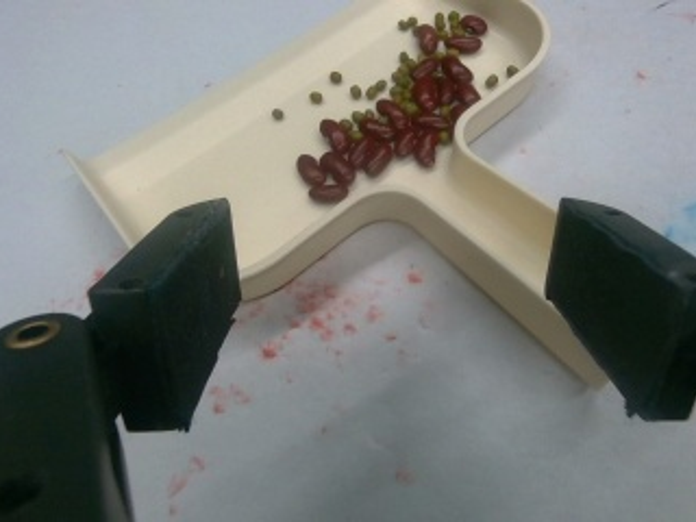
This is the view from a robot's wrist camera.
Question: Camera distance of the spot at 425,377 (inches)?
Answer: About 5 inches from the camera.

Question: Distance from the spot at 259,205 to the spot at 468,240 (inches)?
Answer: Around 3 inches.

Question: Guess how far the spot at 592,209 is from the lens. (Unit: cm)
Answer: 10 centimeters.

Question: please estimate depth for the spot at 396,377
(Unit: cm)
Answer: 14 centimeters or so.

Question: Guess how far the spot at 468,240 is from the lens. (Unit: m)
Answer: It's 0.14 meters away.

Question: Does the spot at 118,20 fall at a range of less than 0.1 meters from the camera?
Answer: No.

